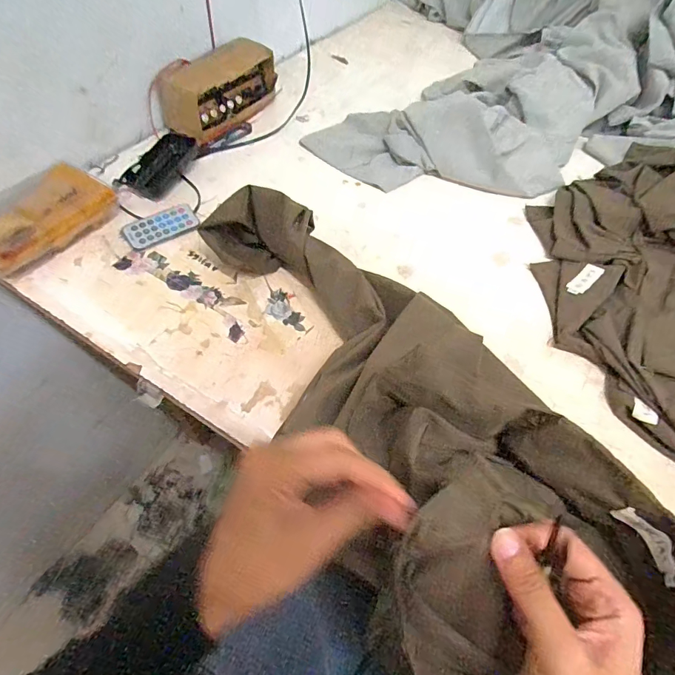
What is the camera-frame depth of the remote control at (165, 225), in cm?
50.3
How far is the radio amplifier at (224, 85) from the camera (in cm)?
62.3
